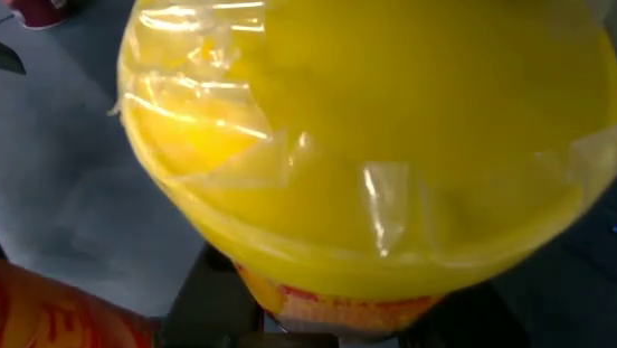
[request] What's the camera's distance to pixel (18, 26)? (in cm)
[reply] Its depth is about 39.4cm.
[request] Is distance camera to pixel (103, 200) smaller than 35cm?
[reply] Yes
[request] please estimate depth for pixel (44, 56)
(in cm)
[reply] 36.4cm from the camera.
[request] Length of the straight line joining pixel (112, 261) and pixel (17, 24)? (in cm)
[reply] roughly 33.6cm
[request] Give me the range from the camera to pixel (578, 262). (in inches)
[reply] Maybe 9.8in.
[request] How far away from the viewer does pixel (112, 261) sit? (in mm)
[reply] Estimated at 245mm.
